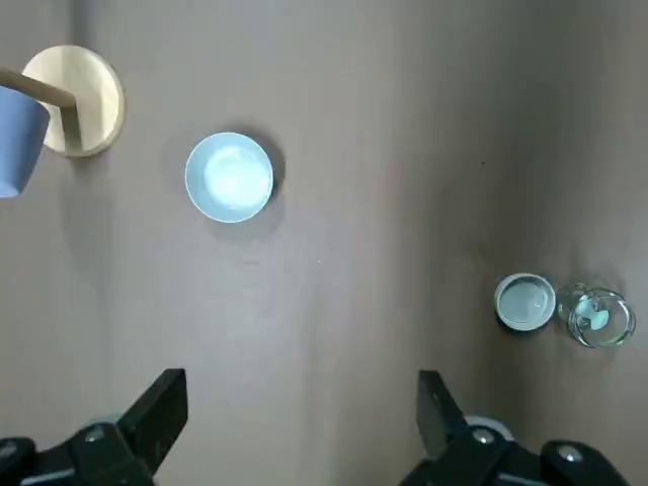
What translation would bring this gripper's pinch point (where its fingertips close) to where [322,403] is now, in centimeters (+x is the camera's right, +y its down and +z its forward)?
(0.3, 19.4, 46.2)

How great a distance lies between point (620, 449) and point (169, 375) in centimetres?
75.5

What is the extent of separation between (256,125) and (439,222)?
0.30 m

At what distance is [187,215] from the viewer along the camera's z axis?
22.98 inches

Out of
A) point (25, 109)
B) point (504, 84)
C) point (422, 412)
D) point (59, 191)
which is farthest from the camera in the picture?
point (59, 191)

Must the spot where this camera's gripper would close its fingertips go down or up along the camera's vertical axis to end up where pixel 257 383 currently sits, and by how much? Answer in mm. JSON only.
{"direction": "down", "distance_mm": 161}

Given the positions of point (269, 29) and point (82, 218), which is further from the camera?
point (82, 218)

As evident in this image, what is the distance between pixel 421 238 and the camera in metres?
0.58

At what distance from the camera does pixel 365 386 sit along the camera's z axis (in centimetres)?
61.2

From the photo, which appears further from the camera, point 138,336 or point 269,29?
point 138,336

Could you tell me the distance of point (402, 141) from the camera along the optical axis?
55.8 centimetres

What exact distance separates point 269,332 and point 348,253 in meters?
0.17

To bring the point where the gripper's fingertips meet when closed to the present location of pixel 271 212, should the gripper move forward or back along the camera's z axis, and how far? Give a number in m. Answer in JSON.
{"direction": "forward", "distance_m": 0.423}

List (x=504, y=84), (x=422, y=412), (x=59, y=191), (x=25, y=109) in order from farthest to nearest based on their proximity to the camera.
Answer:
(x=59, y=191) → (x=504, y=84) → (x=25, y=109) → (x=422, y=412)

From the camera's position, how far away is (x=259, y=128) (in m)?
0.56

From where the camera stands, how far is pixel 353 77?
0.55m

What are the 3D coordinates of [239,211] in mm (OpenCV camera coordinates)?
(-125, -54, 570)

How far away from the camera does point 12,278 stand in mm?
607

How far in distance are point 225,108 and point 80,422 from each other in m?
0.56

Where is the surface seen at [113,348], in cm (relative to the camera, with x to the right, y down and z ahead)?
(-33.5, 15.9, 61.8)

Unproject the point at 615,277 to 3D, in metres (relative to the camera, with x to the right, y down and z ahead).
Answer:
(0.427, 0.043, 0.575)

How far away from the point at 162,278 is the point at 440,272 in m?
0.42

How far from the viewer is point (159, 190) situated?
580mm

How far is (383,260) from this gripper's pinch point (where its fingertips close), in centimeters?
43.8

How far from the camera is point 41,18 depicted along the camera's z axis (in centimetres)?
55.1

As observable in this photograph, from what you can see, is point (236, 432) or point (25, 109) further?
point (236, 432)

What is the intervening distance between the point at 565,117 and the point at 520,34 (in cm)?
13.0
